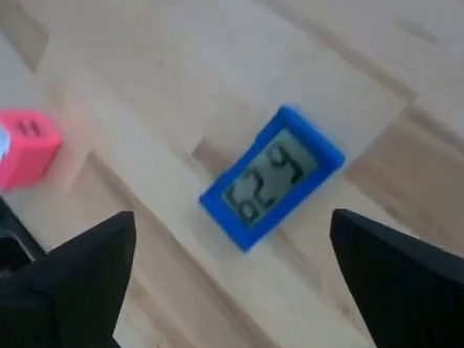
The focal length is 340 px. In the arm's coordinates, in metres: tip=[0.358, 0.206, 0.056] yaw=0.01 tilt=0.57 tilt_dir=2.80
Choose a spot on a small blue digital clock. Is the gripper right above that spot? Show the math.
Small blue digital clock: at (292, 158)
Spot straight below the gripper: (288, 189)
Gap right in the image ≈ 0.001 m
Gap up in the image ≈ 0.014 m
Image right, in the arm's axes = (cos(yaw), sin(yaw)) = (cos(0.01), sin(0.01)) = (1.000, 0.010)
Image up, in the arm's axes = (-sin(yaw), cos(yaw)) = (-0.010, 1.000)
Move = gap right × image right + gap up × image up = 0.001 × (1.000, 0.010) + 0.014 × (-0.010, 1.000) = (0.001, 0.014) m
Target = tip + move = (0.358, 0.206) + (0.001, 0.014) = (0.359, 0.220) m
Length of the move = √(0.001² + 0.014²) = 0.014 m
Lined up (within 0.02 m)? 0.014 < 0.02, so yes
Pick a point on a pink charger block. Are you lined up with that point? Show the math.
Pink charger block: at (23, 138)
Spot straight below the gripper: (288, 189)
Gap right in the image ≈ -0.156 m
Gap up in the image ≈ 0.017 m
Image right, in the arm's axes = (cos(yaw), sin(yaw)) = (cos(0.01), sin(0.01)) = (1.000, 0.010)
Image up, in the arm's axes = (-sin(yaw), cos(yaw)) = (-0.010, 1.000)
Move = gap right × image right + gap up × image up = -0.156 × (1.000, 0.010) + 0.017 × (-0.010, 1.000) = (-0.156, 0.015) m
Target = tip + move = (0.358, 0.206) + (-0.156, 0.015) = (0.202, 0.221) m
Length of the move = √((-0.156)² + 0.015²) = 0.157 m
Lined up (within 0.02 m)? 0.157 ≥ 0.02, so no
